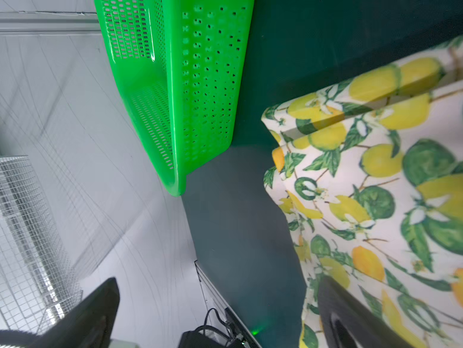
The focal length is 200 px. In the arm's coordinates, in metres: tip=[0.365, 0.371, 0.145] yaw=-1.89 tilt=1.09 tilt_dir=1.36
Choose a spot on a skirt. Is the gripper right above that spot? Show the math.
Skirt: at (387, 201)
Going straight down, the gripper lands at: (351, 211)
Gap right in the image ≈ 0.014 m
Gap up in the image ≈ 0.018 m
Image right, in the arm's axes = (cos(yaw), sin(yaw)) = (cos(-1.89), sin(-1.89)) = (-0.314, -0.949)
Image up, in the arm's axes = (-sin(yaw), cos(yaw)) = (0.949, -0.314)
Move = gap right × image right + gap up × image up = 0.014 × (-0.314, -0.949) + 0.018 × (0.949, -0.314) = (0.013, -0.019) m
New position = tip + move = (0.365, 0.371) + (0.013, -0.019) = (0.378, 0.352) m
Length of the move = √(0.013² + (-0.019)²) = 0.023 m
Lined up (within 0.02 m)? 0.023 ≥ 0.02, so no
